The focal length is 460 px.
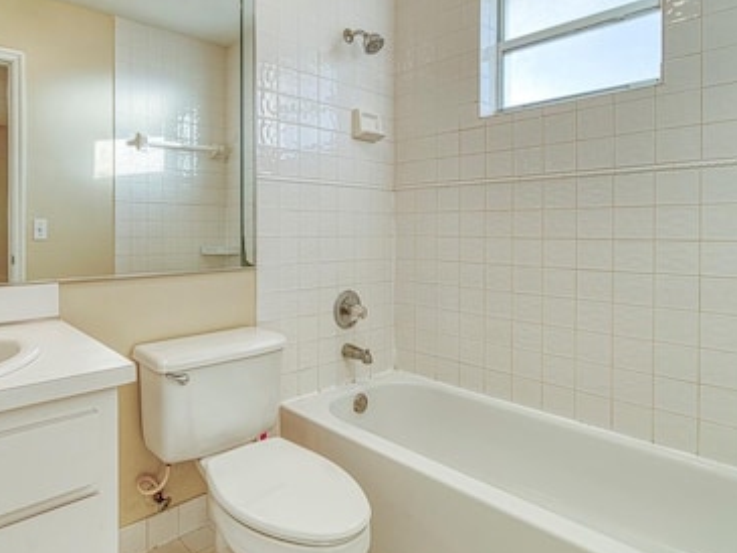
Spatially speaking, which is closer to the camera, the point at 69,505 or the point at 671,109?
the point at 69,505

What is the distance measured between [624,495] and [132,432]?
1.65 m

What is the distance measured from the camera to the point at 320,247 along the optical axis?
1.99 m

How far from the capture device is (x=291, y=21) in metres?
1.78

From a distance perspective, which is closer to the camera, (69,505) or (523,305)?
(69,505)

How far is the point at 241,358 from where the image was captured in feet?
4.83

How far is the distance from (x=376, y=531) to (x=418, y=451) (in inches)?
22.8

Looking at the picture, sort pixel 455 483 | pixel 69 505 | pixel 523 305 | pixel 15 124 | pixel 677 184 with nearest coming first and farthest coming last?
pixel 69 505 < pixel 15 124 < pixel 455 483 < pixel 677 184 < pixel 523 305

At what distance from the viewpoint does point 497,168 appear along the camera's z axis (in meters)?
2.04

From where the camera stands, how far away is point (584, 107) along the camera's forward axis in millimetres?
1844

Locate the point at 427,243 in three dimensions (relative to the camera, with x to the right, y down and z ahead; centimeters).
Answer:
(23, -17, 227)

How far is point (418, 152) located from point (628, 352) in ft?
3.69

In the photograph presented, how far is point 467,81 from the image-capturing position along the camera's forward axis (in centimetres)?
208

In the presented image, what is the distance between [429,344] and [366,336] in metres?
0.29

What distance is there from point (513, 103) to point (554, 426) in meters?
1.30

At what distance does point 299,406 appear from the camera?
186 centimetres

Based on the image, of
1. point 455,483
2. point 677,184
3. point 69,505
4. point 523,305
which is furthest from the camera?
point 523,305

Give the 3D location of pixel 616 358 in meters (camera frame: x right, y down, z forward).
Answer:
(0.80, 0.26, 1.87)

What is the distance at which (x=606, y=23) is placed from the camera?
190 centimetres

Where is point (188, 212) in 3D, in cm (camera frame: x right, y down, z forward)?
(-68, -24, 160)

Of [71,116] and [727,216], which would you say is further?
[727,216]

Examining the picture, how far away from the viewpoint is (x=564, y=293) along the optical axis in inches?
77.1

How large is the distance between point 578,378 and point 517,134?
947 mm
